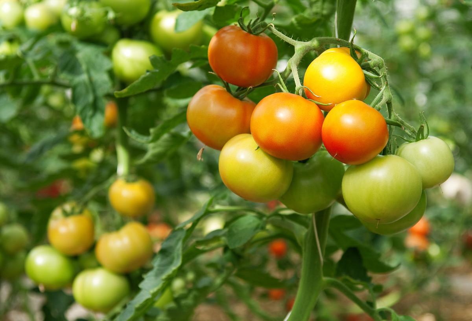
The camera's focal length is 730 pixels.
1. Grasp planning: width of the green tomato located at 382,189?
69 millimetres
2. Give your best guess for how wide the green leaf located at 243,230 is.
28 millimetres
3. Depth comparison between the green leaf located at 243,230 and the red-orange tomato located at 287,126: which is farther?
the green leaf
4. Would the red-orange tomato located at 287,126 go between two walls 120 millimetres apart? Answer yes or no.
yes
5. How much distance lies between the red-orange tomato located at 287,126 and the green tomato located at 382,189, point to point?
99 millimetres
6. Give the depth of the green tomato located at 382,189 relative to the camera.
633 millimetres
